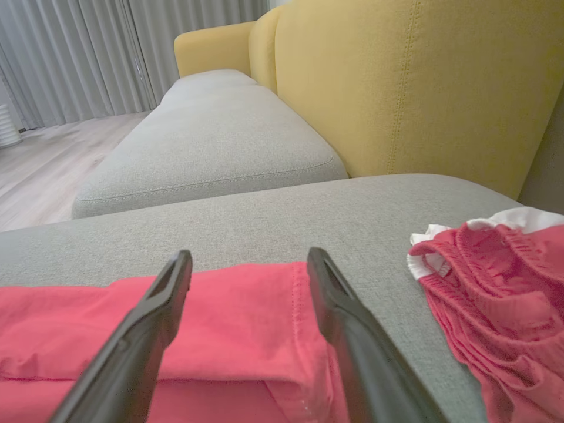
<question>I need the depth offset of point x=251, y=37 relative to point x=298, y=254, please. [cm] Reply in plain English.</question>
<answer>Relative to point x=298, y=254, point x=251, y=37 is further back by 191.4 cm.</answer>
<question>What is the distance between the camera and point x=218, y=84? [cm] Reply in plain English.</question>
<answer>From the viewpoint of this photo, point x=218, y=84 is 151.3 cm away.</answer>
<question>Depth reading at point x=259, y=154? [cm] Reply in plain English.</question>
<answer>Point x=259, y=154 has a depth from the camera of 56.8 cm.</answer>
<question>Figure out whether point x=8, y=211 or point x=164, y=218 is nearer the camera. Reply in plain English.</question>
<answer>Of point x=164, y=218 and point x=8, y=211, the camera is closer to point x=164, y=218.</answer>
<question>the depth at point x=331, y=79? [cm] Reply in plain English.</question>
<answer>From the viewpoint of this photo, point x=331, y=79 is 69.3 cm away.</answer>
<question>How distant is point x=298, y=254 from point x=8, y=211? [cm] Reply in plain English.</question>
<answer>The estimated distance from point x=298, y=254 to point x=8, y=211 is 167.8 cm.</answer>
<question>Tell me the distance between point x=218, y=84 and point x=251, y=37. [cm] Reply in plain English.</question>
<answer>The distance of point x=218, y=84 from point x=251, y=37 is about 89.0 cm.</answer>
